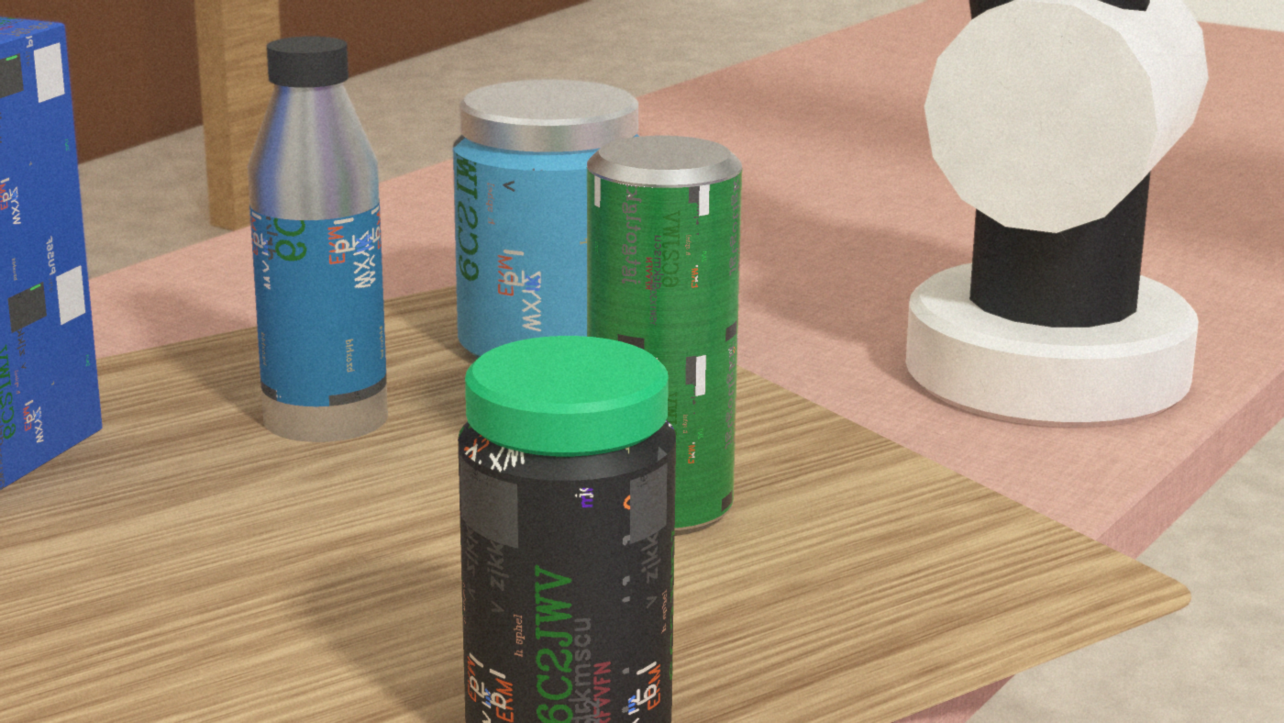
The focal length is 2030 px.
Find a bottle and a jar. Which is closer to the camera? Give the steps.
Bottle: at (316, 250), depth ≈ 76.9 cm
Jar: at (567, 534), depth ≈ 54.0 cm
Compare the depths: 54.0 < 76.9
Closer: jar
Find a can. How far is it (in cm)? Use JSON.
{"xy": [674, 294], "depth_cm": 68.4}
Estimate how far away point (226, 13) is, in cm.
337.6
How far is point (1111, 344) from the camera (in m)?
0.81
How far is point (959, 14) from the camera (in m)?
1.61
